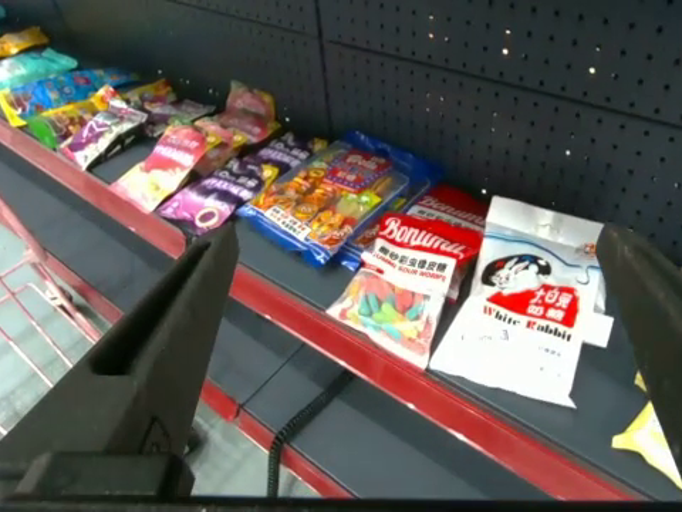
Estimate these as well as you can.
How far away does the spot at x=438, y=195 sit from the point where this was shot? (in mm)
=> It's about 646 millimetres away.
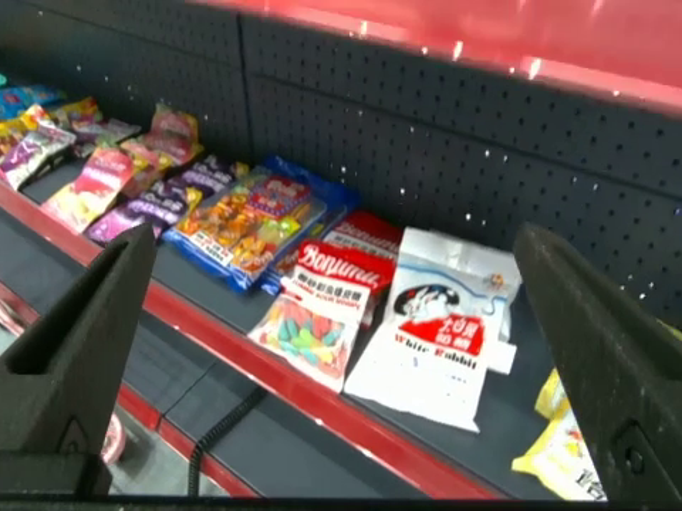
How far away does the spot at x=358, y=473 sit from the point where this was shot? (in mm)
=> It's about 840 millimetres away.
